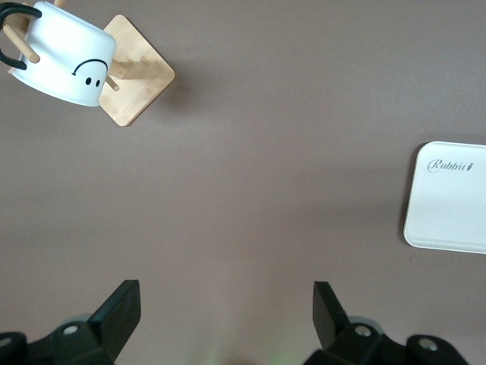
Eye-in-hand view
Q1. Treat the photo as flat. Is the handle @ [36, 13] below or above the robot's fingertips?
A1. above

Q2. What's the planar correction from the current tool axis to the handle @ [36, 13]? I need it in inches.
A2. 7.8 in left and 8.7 in up

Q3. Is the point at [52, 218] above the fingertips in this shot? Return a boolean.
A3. true

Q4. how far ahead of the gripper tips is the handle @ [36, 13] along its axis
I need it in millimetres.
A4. about 147 mm

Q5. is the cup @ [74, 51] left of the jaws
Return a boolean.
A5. true

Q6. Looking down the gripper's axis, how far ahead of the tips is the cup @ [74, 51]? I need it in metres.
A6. about 0.161 m

